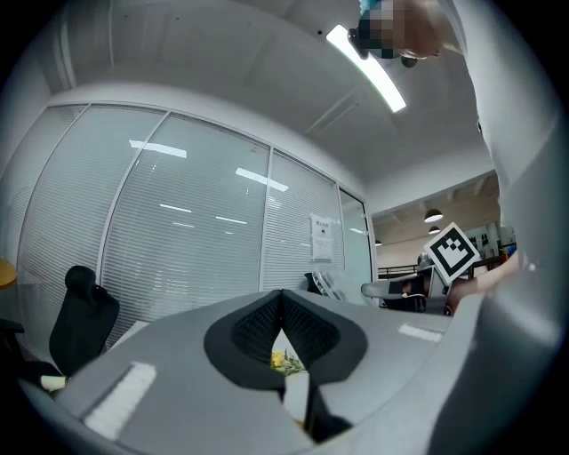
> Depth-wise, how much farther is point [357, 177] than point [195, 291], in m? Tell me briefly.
Around 1.85 meters, I think.
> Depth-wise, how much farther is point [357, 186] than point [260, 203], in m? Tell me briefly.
Around 1.31 meters, I think.
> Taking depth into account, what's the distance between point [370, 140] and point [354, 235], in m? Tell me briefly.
About 2.03 meters, straight-line.
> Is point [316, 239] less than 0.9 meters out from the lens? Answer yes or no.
No
